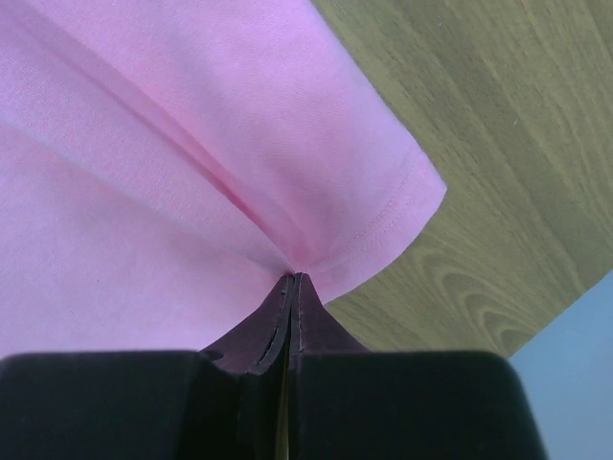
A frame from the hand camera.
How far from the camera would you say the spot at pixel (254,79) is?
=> 13.8 centimeters
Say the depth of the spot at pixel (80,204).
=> 14.2 centimeters
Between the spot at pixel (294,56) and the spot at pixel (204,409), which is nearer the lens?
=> The spot at pixel (204,409)
